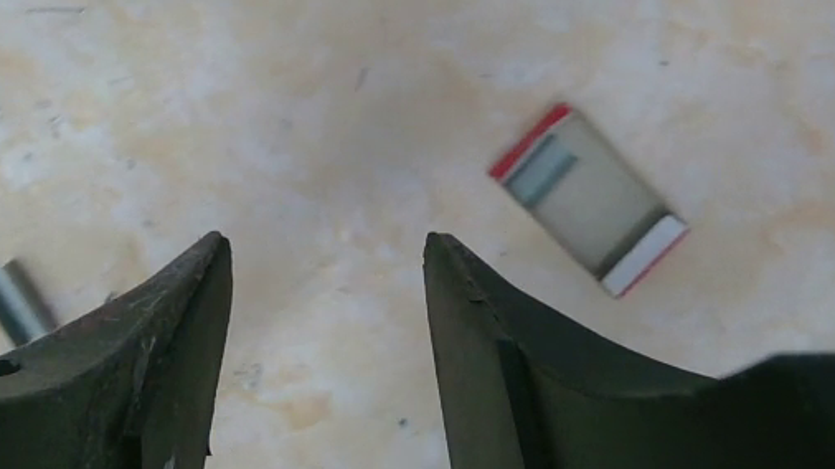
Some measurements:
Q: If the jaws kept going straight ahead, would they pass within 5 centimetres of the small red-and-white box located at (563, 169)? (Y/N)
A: N
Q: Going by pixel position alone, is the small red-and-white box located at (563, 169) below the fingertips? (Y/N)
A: N
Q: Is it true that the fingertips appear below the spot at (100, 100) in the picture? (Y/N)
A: Y
